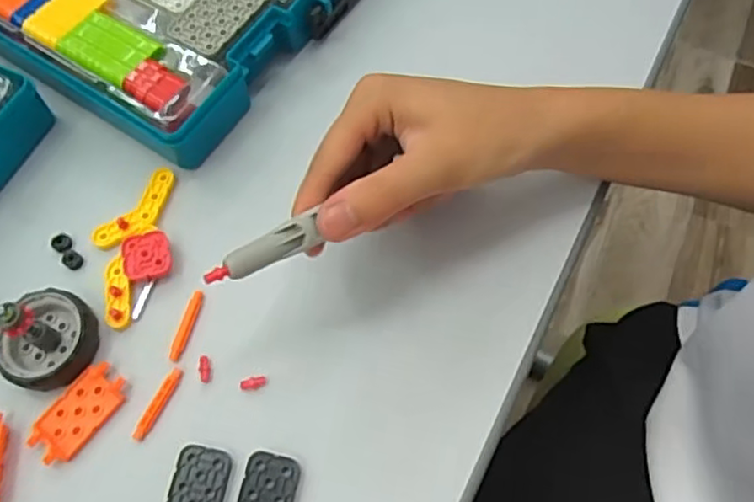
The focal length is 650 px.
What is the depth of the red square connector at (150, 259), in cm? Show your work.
Edge pixels: (147, 231), (147, 281)
Real span ≈ 2.7 cm
Span in pixels = 281 - 231 = 50 px
Depth = focal length × real span / span in pixels = 650 × 2.7 / 50 = 35.1 cm
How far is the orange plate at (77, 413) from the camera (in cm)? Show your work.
Edge pixels: (122, 376), (42, 460)
Real span ≈ 5.7 cm
Span in pixels = √((122 - 42)² + (460 - 376)²) = 116 px
Depth = focal length × real span / span in pixels = 650 × 5.7 / 116 = 31.9 cm
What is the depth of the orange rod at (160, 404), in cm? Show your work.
Edge pixels: (180, 368), (135, 441)
Real span ≈ 4.3 cm
Span in pixels = √((180 - 135)² + (441 - 368)²) = 86 px
Depth = focal length × real span / span in pixels = 650 × 4.3 / 86 = 32.5 cm
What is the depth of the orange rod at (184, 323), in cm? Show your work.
Edge pixels: (201, 290), (171, 363)
Real span ≈ 4.1 cm
Span in pixels = √((201 - 171)² + (363 - 290)²) = 79 px
Depth = focal length × real span / span in pixels = 650 × 4.1 / 79 = 33.7 cm
